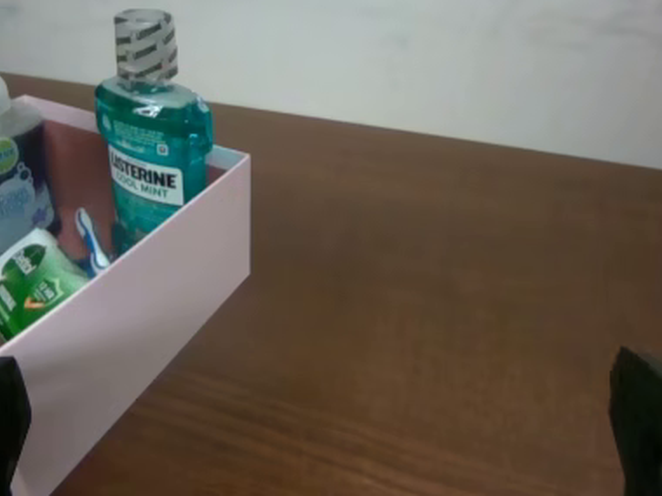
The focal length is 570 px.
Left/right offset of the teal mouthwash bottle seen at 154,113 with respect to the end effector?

7.9 centimeters left.

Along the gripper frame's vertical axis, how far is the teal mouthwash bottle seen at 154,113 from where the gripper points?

2.3 centimeters down.

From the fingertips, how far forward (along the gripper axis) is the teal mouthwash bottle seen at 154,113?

22.1 centimeters.

